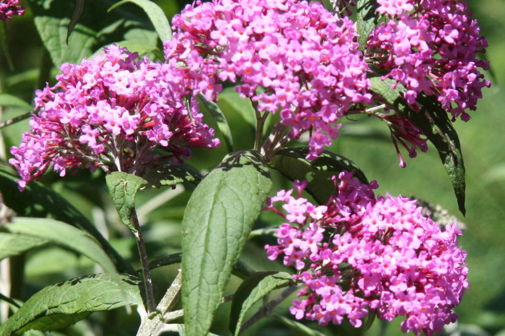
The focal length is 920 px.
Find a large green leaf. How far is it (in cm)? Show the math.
Position in the image: (432, 130)
Edge pixels: (379, 77), (465, 211)
Apparent size = √((465 − 379)² + (211 − 77)²) = 159 px
True size ≈ 7.0 cm
Distance from the camera = focal length × true size / apparent size = 920 × 7.0 / 159 = 40.5 cm
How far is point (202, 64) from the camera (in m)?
0.390
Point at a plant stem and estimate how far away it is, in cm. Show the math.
Position in the image: (144, 264)
Edge pixels: (133, 208), (152, 310)
Apparent size = √((152 − 133)² + (310 − 208)²) = 104 px
True size ≈ 4.6 cm
Distance from the camera = focal length × true size / apparent size = 920 × 4.6 / 104 = 40.7 cm
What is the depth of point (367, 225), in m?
0.403
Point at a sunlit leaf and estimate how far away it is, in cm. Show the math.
Position in the image: (124, 194)
Edge pixels: (121, 172), (132, 231)
Apparent size = √((132 − 121)² + (231 − 172)²) = 60 px
True size ≈ 2.5 cm
Distance from the camera = focal length × true size / apparent size = 920 × 2.5 / 60 = 38.3 cm
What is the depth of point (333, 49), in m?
0.384
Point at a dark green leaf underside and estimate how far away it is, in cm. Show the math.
Position in the image: (315, 170)
Edge pixels: (271, 160), (367, 182)
Apparent size = √((367 − 271)² + (182 − 160)²) = 98 px
True size ≈ 4.7 cm
Distance from the camera = focal length × true size / apparent size = 920 × 4.7 / 98 = 44.1 cm
